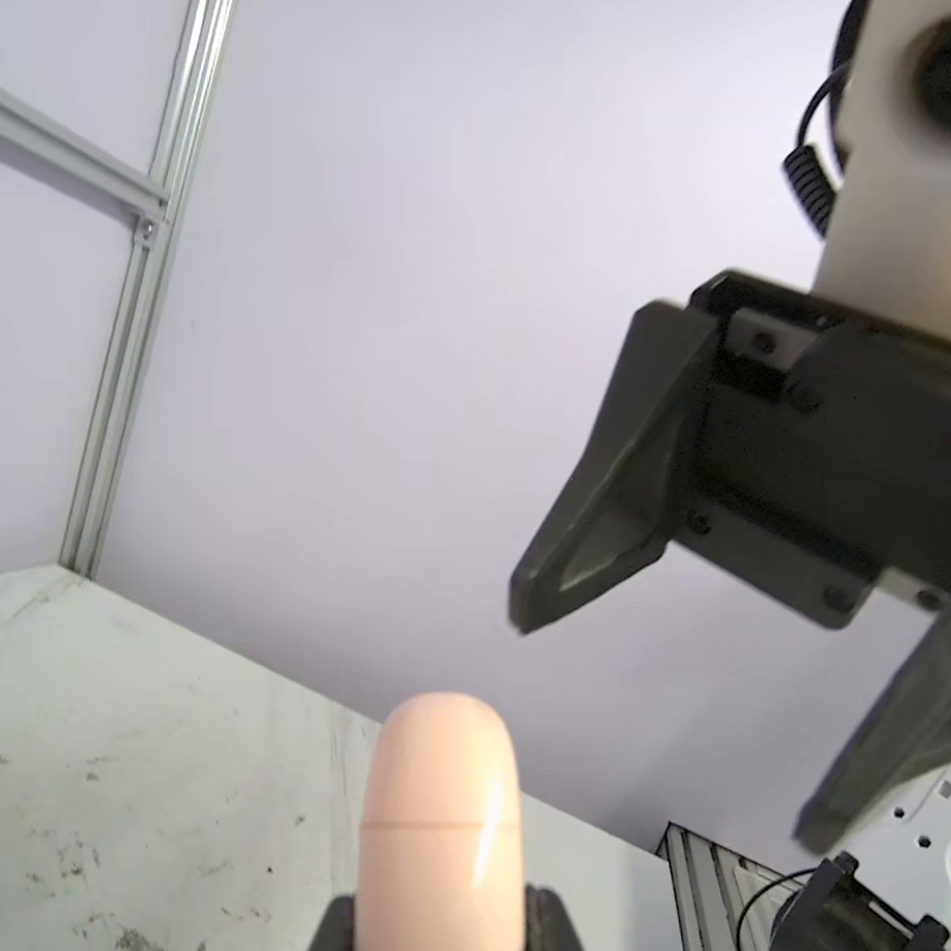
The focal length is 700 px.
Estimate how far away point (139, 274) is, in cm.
75.8
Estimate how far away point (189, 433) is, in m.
0.793
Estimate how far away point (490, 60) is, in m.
0.675
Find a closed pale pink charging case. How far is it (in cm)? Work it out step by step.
Pixel: (440, 788)
Edge pixels: (357, 908), (525, 908)
Apparent size = 525 - 357 = 168 px
Actual size ≈ 1.9 cm
Distance from the camera = focal length · actual size / apparent size = 700 · 1.9 / 168 = 7.9 cm
